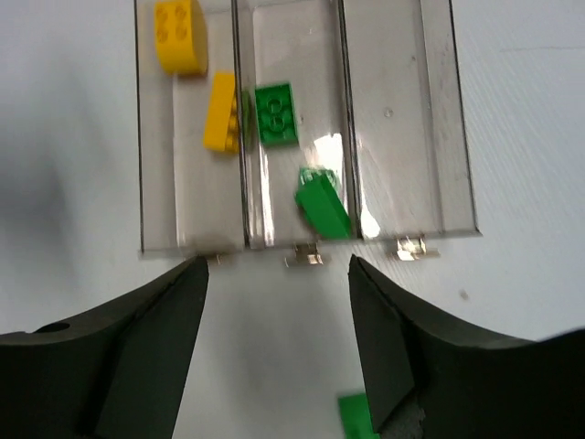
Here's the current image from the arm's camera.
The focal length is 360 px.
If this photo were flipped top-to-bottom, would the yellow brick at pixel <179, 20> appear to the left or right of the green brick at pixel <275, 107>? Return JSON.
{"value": "left"}

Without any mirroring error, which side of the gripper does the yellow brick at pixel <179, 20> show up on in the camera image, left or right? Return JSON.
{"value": "left"}

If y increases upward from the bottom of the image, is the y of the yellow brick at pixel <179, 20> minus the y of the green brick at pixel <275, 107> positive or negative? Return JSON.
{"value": "positive"}

